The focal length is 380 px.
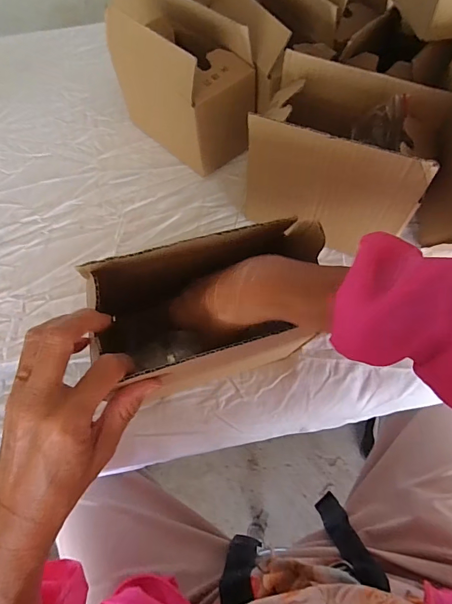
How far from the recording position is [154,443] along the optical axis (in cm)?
39.4

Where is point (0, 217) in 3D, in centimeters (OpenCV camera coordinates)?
(-30.5, -11.4, 51.4)

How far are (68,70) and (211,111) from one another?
0.370 meters

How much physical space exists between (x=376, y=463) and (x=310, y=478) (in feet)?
1.633

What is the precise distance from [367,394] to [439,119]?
28.3cm

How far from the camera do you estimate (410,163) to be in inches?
12.36

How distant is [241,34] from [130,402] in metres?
0.402

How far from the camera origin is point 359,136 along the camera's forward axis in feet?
1.307

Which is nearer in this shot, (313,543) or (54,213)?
(313,543)

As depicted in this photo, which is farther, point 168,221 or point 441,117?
point 168,221

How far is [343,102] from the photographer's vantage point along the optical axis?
1.273 ft

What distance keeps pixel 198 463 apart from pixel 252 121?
872 mm

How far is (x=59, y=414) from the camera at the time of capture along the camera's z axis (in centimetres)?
21.6

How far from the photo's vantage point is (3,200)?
1.723 feet

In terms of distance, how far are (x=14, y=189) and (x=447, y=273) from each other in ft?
1.799

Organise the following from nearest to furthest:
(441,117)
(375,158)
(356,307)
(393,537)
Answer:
1. (356,307)
2. (375,158)
3. (441,117)
4. (393,537)

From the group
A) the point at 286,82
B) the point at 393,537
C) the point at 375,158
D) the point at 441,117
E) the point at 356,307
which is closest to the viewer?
the point at 356,307

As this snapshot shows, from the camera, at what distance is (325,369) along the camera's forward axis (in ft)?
1.340

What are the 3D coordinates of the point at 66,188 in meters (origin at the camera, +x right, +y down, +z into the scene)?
(-0.222, -0.158, 0.526)

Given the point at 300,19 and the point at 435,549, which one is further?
the point at 300,19

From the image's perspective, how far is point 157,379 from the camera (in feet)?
0.847

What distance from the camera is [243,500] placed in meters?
0.943

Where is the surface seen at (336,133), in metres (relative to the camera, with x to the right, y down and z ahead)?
(0.121, -0.185, 0.409)
